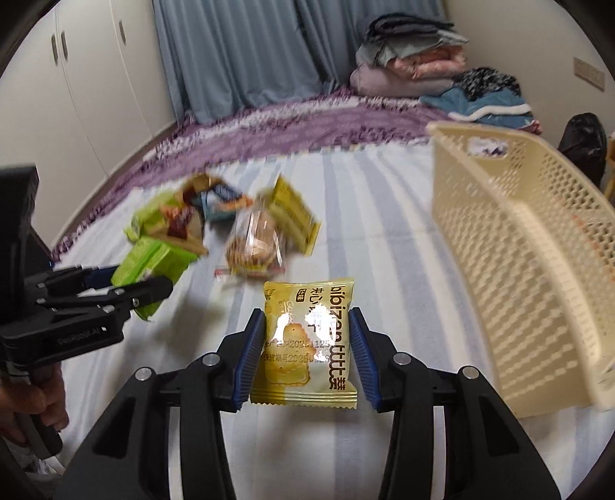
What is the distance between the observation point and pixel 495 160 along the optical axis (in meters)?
0.209

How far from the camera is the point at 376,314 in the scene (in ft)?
0.608

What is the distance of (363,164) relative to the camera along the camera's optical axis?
15.72 inches

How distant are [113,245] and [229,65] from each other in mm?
1319

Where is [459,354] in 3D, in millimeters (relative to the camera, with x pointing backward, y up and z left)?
(-143, -78, -118)

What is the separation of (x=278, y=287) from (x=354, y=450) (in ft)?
0.401

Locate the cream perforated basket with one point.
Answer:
(531, 269)

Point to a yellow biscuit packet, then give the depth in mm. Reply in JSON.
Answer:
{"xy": [309, 342], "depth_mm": 110}

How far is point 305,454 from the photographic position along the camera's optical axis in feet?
0.384

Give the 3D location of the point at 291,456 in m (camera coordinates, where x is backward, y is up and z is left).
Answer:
(-0.117, -0.140, 0.011)

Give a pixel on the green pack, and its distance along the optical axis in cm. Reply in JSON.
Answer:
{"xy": [154, 265], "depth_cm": 15.6}

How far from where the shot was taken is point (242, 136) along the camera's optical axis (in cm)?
87.7

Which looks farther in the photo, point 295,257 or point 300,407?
point 295,257

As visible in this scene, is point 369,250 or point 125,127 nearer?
point 369,250

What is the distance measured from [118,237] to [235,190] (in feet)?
1.076

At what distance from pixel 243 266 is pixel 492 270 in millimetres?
219

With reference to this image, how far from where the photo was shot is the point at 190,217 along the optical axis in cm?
29.0

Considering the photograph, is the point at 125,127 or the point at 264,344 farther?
the point at 125,127

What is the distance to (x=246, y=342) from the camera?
89 millimetres

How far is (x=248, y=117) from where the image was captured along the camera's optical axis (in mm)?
1094
